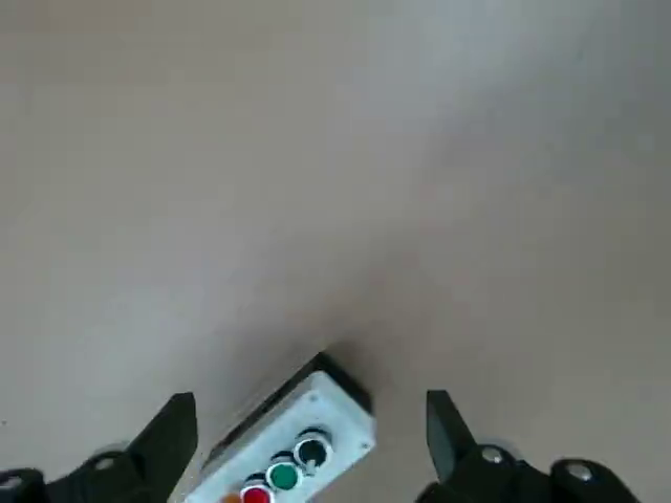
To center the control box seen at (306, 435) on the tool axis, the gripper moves 1.5 centimetres to the left and 10.1 centimetres down.
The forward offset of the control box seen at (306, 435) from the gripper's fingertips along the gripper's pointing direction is 14.1 centimetres.
